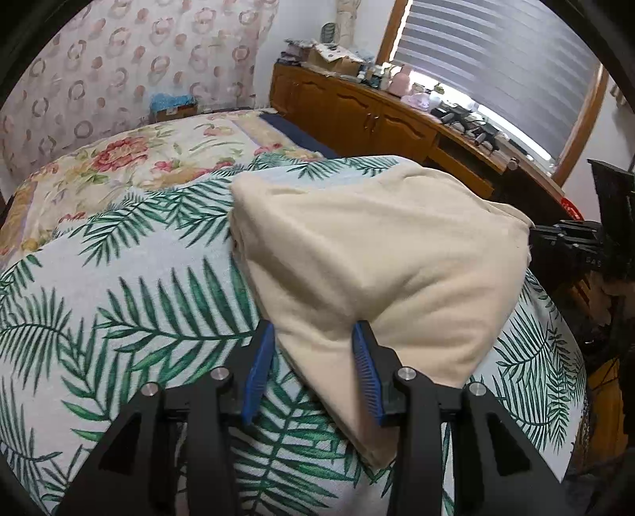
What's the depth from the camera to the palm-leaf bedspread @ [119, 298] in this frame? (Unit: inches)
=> 4.5 inches
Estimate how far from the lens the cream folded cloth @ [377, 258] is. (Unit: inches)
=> 4.9 inches
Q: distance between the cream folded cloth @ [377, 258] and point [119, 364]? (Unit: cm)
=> 15.5 centimeters
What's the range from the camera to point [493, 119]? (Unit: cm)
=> 98.7 centimeters
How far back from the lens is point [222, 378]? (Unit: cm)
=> 7.2 centimeters
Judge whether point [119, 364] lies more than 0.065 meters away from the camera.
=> yep
